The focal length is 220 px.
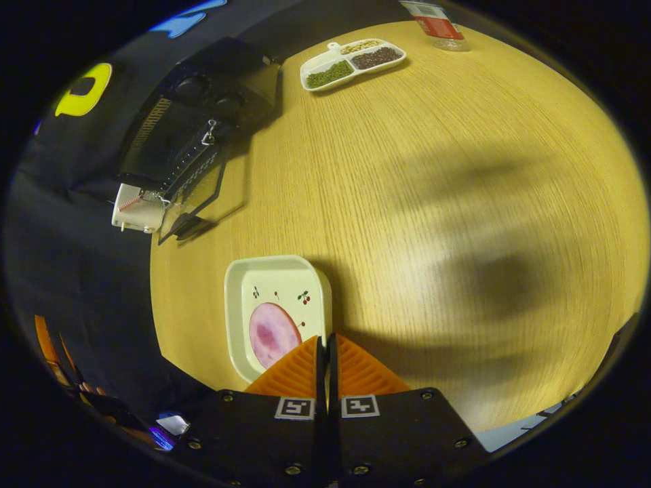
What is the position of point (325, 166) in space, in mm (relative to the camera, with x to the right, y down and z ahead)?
(0, -88, 204)

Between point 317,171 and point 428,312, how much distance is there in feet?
0.58

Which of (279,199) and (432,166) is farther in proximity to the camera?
(279,199)

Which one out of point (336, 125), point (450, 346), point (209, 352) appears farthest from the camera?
point (209, 352)

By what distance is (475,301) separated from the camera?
0.12 meters

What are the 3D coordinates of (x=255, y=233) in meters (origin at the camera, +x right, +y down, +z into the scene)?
(-0.082, -0.014, 0.246)

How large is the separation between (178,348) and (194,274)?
250 mm

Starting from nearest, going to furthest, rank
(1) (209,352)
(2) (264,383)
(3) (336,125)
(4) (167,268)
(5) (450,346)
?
1. (2) (264,383)
2. (5) (450,346)
3. (3) (336,125)
4. (1) (209,352)
5. (4) (167,268)

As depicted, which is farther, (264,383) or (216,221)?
(216,221)

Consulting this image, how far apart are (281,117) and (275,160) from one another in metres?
0.09

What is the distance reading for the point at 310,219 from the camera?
0.20 meters

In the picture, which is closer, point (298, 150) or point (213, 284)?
point (298, 150)

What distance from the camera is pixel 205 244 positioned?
31.8cm

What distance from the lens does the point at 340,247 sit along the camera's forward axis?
0.18 m

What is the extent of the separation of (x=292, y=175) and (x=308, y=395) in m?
0.23

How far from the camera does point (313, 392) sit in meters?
0.07

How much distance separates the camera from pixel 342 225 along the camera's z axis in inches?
7.26

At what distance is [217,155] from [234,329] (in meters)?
0.27

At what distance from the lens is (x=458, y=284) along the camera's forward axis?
0.13 meters

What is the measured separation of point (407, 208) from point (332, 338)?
11.9cm

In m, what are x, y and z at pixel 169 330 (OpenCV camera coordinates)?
(-0.397, 0.247, 0.407)

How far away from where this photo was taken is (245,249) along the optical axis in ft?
0.83

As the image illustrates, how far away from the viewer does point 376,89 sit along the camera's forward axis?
7.18 inches
